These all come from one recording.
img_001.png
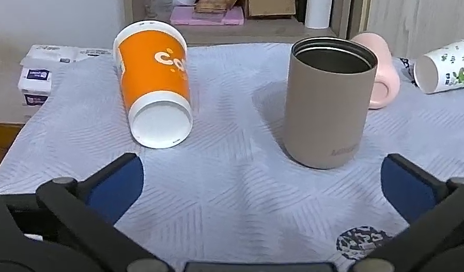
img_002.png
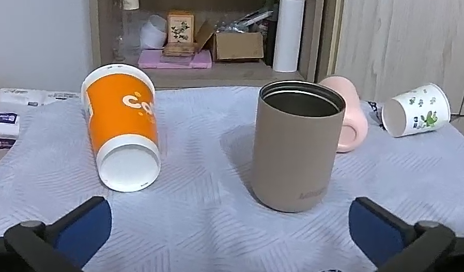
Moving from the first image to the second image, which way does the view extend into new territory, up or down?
up

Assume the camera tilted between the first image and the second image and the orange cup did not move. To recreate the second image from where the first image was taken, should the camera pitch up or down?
up

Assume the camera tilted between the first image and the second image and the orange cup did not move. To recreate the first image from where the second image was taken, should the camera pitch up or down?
down

